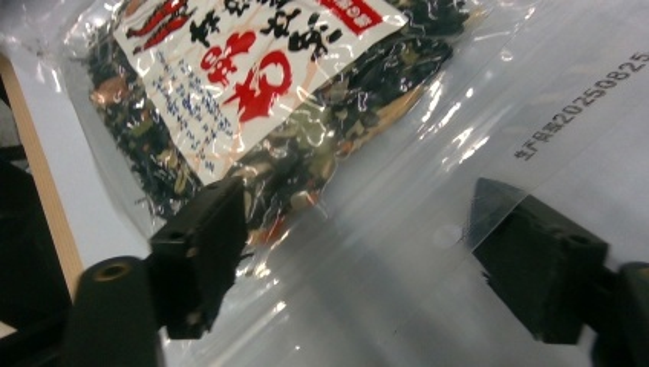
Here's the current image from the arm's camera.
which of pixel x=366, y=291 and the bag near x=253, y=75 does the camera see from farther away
Probably the bag near x=253, y=75.
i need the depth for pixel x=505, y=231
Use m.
Roughly 0.077 metres.
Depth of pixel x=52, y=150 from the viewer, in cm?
Its depth is about 18.4 centimetres.
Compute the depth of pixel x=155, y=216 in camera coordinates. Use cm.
I'd estimate 13.9 centimetres.
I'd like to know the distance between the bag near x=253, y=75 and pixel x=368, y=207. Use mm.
Estimated: 70 millimetres.
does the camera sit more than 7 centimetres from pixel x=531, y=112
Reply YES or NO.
YES
